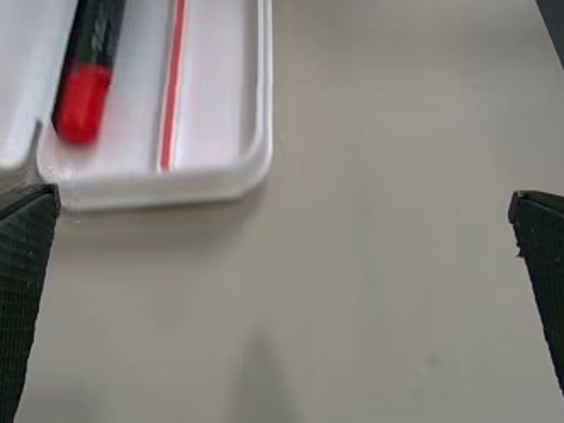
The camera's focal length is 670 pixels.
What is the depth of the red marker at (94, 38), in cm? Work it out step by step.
True span ≈ 1.7 cm
Endpoints: (73, 35), (118, 43)
Span in the image = √((118 - 73)² + (43 - 35)²) = 46 px
Depth = focal length · true span / span in the image = 670 · 1.7 / 46 = 24.8 cm
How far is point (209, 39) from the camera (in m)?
0.27
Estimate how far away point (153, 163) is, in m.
0.24
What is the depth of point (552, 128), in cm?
22.0
